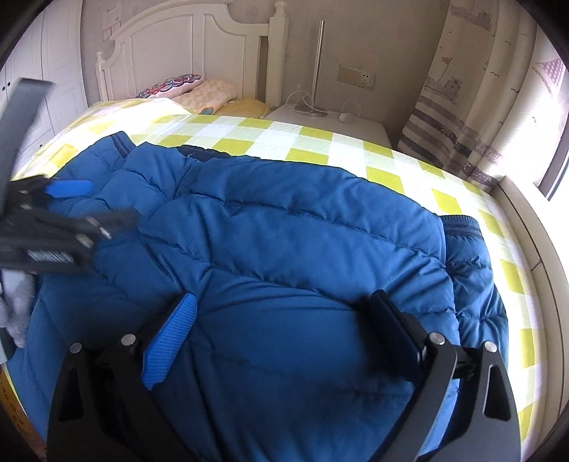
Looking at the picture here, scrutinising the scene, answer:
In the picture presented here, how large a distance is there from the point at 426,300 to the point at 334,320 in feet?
0.18

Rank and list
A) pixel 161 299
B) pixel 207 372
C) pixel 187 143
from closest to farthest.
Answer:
1. pixel 207 372
2. pixel 161 299
3. pixel 187 143

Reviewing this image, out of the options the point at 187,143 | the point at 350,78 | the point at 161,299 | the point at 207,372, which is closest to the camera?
the point at 207,372

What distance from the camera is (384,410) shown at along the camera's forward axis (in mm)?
66

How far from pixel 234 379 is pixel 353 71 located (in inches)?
45.52

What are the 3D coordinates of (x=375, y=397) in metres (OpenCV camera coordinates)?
(0.041, 0.072, 0.071)

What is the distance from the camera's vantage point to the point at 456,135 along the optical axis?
1.614 ft

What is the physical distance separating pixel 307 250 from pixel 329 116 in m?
0.94

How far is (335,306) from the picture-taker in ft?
0.35

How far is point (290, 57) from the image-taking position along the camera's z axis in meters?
0.80

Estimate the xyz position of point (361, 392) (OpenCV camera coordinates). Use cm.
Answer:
(3.5, 6.9, 7.4)

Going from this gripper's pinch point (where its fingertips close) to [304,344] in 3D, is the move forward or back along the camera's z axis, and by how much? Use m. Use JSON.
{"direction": "back", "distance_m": 0.037}

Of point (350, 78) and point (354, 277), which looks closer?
point (354, 277)

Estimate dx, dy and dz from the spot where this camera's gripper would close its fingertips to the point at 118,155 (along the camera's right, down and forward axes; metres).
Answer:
(-0.203, -0.135, 0.072)

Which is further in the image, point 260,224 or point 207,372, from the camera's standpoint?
point 260,224

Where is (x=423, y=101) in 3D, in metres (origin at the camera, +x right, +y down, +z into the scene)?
(0.537, -0.509, 0.593)

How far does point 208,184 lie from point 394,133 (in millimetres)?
1121

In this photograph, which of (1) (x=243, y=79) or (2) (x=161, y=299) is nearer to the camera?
(2) (x=161, y=299)

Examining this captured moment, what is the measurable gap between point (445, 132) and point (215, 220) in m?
0.84

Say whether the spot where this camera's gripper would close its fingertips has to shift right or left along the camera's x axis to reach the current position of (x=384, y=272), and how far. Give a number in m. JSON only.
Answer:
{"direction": "right", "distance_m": 0.055}

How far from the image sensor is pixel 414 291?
0.346 feet

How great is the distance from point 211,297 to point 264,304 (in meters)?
0.03

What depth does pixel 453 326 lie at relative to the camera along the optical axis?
3.55 inches

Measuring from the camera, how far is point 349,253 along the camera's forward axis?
11.5 cm

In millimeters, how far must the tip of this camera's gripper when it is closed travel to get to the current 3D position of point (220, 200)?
75

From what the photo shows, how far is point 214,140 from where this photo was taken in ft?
1.01

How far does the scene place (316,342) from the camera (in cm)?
9.3
